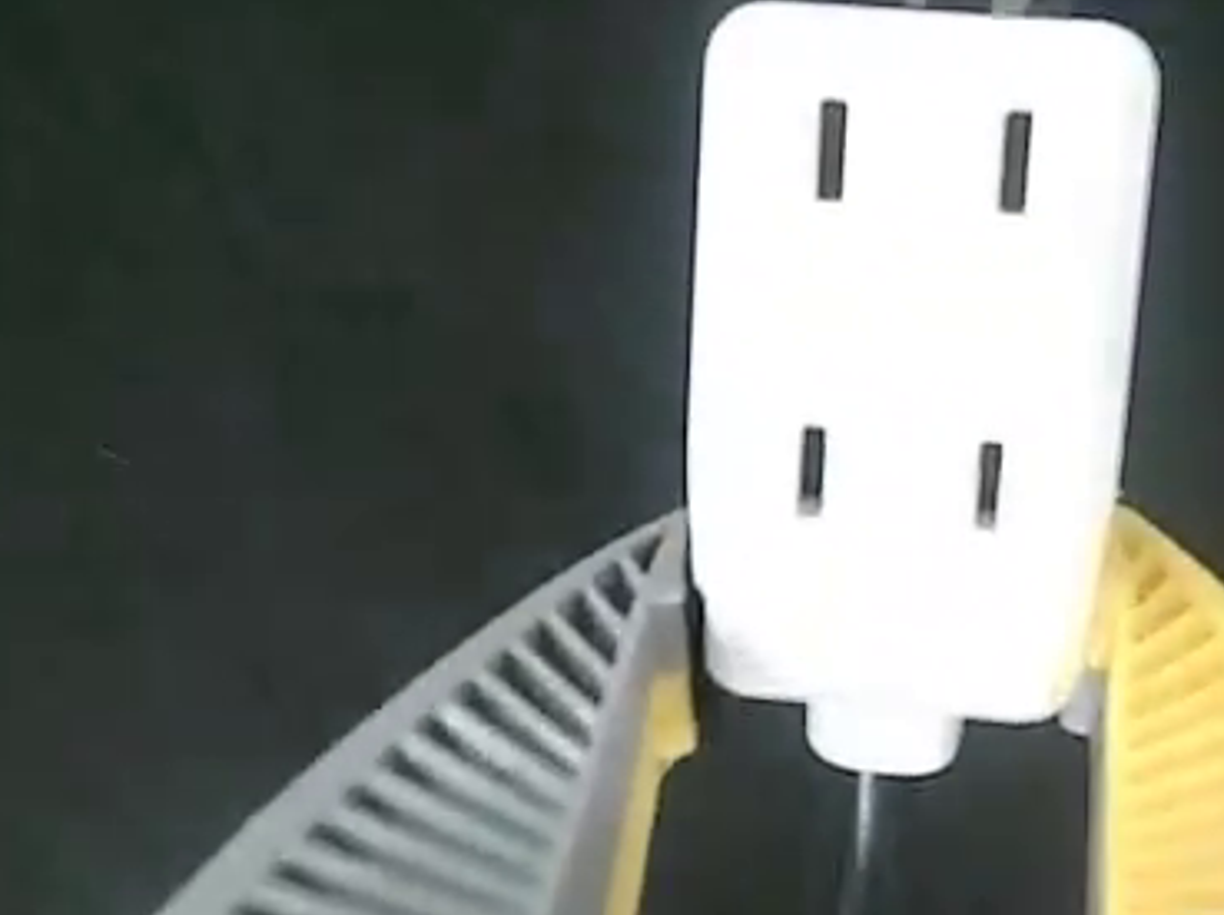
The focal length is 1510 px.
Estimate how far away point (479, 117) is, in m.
0.224
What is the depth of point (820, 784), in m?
0.260
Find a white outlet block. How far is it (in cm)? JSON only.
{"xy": [920, 180], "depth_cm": 10.2}
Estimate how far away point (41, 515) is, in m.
0.251
